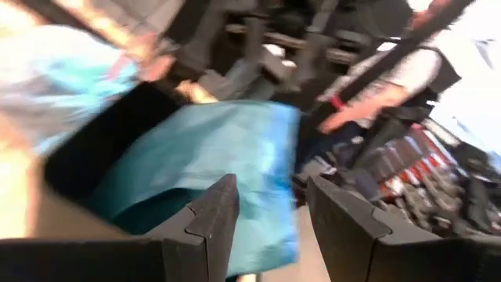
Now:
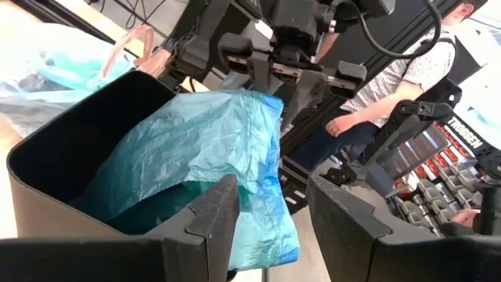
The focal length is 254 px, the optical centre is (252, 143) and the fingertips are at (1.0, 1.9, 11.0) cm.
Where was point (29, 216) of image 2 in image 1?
[45, 216]
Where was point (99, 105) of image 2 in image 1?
[113, 115]
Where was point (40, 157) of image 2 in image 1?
[62, 165]
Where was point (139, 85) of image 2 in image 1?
[148, 96]
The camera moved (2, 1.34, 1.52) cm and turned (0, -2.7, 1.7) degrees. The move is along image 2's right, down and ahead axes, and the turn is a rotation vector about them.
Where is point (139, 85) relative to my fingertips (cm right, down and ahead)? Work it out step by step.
In image 1: (148, 96)
Lens distortion: small
Corrected for the turn = (148, 96) rotated by (0, 2.7, -1.7) degrees = (160, 100)
Shift in x = 160 - 139 = 21 px
Pixels from centre = 160 - 252 = -92 px
Depth = (focal length * move right - pixels from centre * move ahead) / shift = (254 * 2 - (-92) * 1.52) / 21 = (508 - (-139.84)) / 21 = 647.84 / 21 = 30.8 cm
Right of the camera = (x - centre x) * depth / focal length = (139 - 252) * 30.8 / 254 = -13.7 cm
Down from the camera = (y - centre y) * depth / focal length = (85 - 143) * 30.8 / 254 = -7.0 cm
From the fingertips = (right, down, depth) - fingertips = (-13.7, -7.0, 30.8) - (1.0, 1.9, 11.0) = (-14.7, -8.9, 19.8) cm
Would the fingertips close on that exact spot? no
